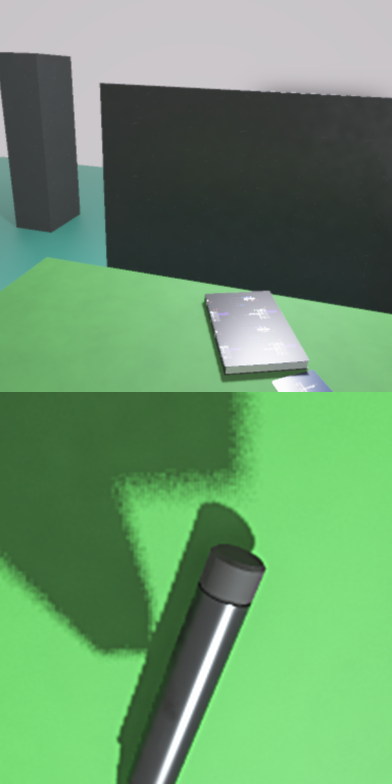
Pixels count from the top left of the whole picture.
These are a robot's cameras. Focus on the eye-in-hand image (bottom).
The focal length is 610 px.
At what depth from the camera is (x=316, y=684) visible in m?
0.158

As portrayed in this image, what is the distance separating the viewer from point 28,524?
14.1 centimetres

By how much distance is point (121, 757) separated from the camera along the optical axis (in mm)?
167

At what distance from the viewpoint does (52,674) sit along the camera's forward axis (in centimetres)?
15.7

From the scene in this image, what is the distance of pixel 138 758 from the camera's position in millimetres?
155

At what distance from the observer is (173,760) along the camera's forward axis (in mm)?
152
